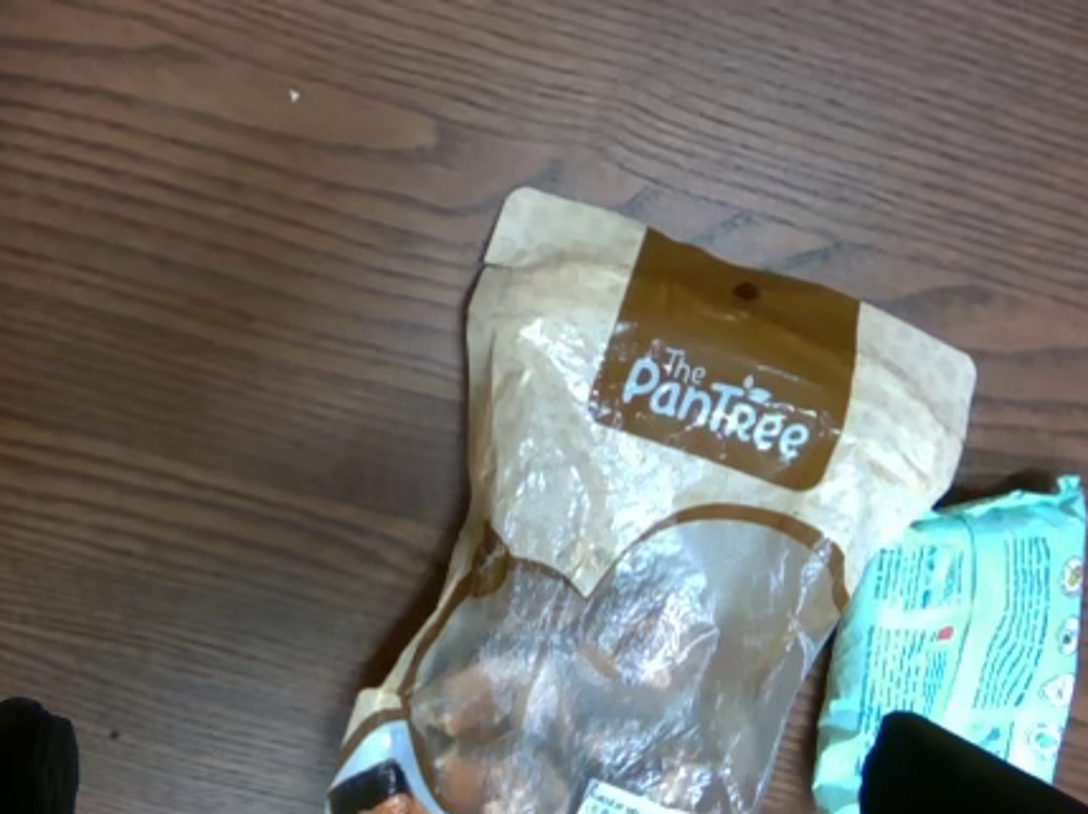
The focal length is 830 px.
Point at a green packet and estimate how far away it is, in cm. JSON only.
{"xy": [959, 625], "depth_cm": 25.5}
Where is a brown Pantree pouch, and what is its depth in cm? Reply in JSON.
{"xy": [718, 417], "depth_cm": 23.5}
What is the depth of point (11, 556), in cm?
26.4
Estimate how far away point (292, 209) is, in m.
0.252
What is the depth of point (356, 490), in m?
0.266
